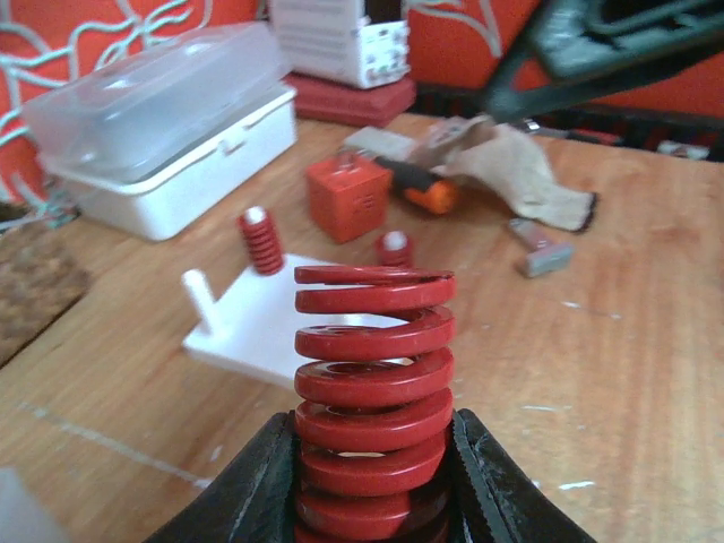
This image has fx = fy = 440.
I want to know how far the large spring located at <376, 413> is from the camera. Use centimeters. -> 7.0 cm
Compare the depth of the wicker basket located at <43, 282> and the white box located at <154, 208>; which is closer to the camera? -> the wicker basket
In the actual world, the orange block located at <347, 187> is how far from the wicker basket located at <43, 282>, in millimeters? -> 263 mm
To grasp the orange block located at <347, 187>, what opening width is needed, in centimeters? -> 8.0 cm
